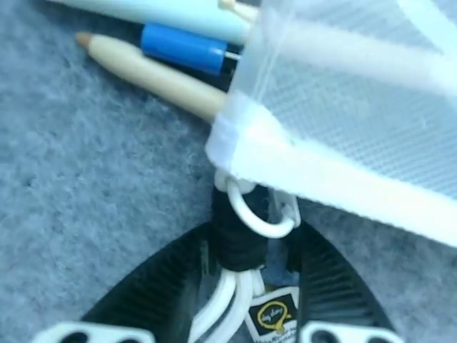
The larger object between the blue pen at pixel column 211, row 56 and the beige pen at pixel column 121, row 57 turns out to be the beige pen.
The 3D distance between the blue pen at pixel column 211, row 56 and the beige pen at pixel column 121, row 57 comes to 3 cm.
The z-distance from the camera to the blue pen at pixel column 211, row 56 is 10 cm.
